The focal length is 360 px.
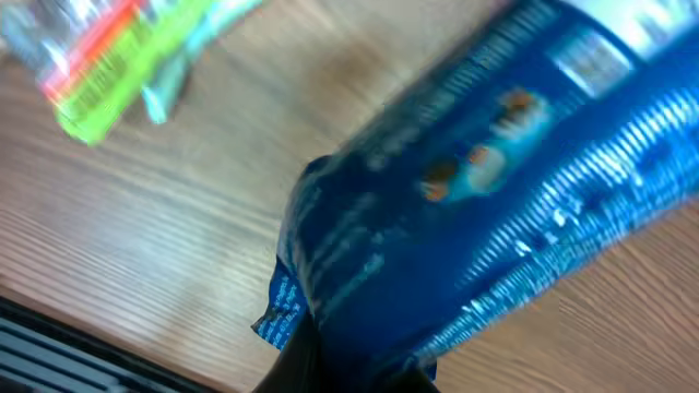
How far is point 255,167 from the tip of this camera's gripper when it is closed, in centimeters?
23.1

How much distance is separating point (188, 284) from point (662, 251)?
47.6 centimetres

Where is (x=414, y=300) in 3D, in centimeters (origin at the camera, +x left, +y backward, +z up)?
(-1.2, -6.2, -1.9)

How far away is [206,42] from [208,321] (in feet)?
0.840

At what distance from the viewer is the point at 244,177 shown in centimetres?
30.7

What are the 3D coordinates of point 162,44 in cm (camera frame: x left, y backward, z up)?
(11.4, -21.8, 9.4)

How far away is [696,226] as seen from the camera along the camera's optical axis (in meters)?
0.355

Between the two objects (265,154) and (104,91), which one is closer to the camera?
(104,91)

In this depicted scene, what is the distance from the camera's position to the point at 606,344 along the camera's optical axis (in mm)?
393

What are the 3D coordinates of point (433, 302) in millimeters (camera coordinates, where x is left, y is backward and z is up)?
(-15, -61, -19)

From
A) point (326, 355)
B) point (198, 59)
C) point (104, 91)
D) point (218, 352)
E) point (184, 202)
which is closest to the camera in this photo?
point (326, 355)

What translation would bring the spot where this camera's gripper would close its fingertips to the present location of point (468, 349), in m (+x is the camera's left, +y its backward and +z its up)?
(-0.132, -0.287, -0.133)

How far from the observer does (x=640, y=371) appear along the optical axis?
40.8 cm

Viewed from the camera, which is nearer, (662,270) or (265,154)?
(265,154)

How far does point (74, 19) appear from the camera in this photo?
0.194 meters

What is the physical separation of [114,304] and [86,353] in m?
0.060

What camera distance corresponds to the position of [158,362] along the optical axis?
0.359 metres

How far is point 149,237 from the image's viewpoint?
1.039 ft

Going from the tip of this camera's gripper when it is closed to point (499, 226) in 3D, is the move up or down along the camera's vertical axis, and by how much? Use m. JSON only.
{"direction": "up", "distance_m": 0.030}

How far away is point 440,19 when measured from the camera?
0.915 feet

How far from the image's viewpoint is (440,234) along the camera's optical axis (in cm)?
6.2

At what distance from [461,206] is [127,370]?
0.416m

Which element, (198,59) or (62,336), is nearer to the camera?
(198,59)

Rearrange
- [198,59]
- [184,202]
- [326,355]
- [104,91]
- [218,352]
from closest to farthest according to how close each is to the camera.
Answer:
[326,355], [104,91], [198,59], [184,202], [218,352]

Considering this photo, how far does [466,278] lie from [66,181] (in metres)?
0.351

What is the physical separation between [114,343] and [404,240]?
0.397 metres

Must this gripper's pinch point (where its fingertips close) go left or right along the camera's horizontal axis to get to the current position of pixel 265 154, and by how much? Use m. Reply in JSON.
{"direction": "left", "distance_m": 0.068}
